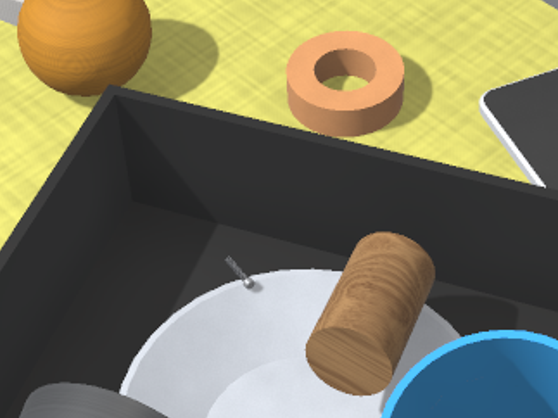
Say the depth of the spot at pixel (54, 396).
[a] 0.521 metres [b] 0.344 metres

a

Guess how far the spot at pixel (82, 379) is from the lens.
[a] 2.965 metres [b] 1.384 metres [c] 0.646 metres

c

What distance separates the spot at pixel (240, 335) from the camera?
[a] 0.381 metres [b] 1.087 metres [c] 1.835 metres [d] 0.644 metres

d

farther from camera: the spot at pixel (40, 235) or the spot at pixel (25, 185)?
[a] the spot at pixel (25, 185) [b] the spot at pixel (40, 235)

a

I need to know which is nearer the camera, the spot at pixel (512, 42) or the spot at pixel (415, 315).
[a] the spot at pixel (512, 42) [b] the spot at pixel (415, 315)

b

